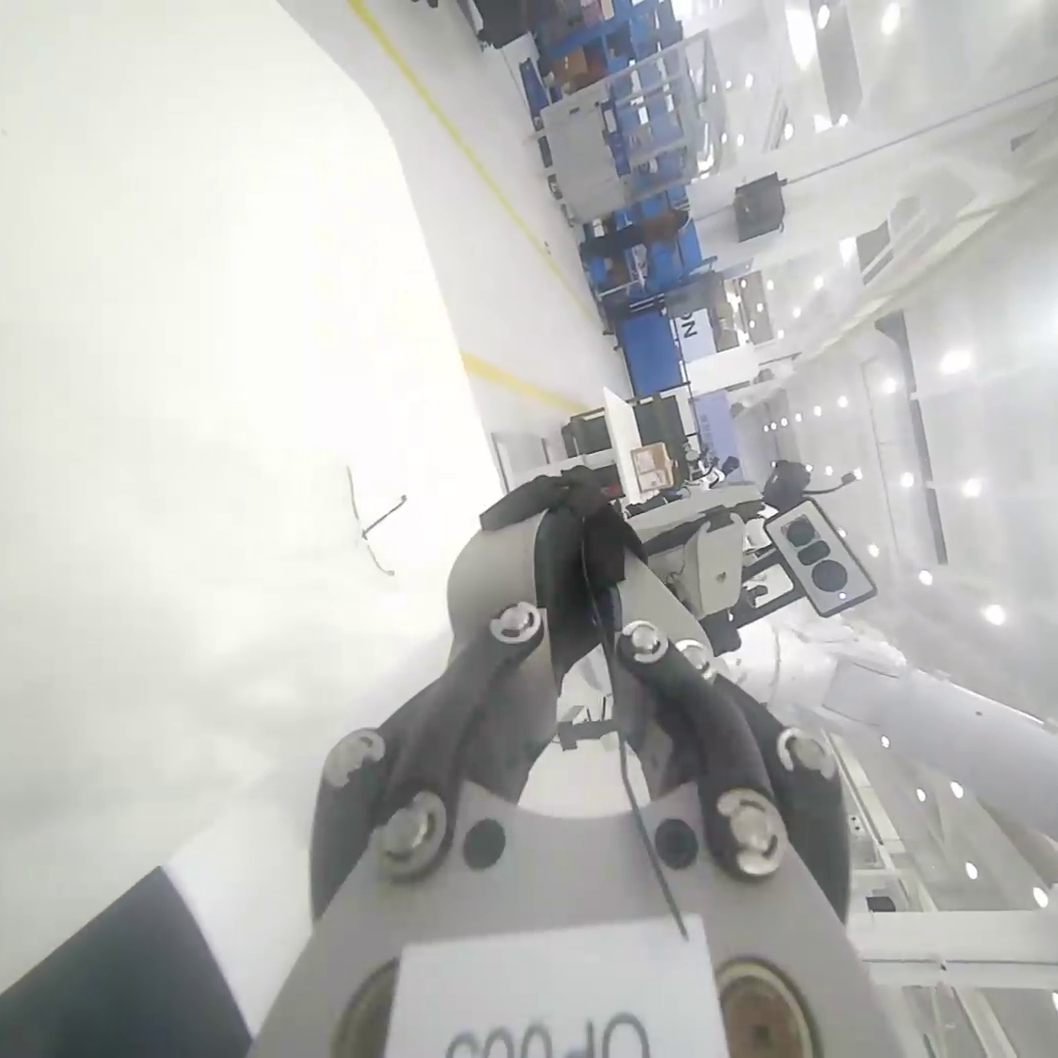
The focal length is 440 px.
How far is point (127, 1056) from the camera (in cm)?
18.2
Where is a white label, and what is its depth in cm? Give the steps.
Position in the image: (631, 990)
Edge pixels: (398, 986), (714, 986)
Apparent size = 714 - 398 = 316 px
Physical size: about 3.4 cm
Distance = focal length * physical size / apparent size = 440 * 3.4 / 316 = 4.7 cm
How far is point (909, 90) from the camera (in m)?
4.12
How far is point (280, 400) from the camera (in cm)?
31.8
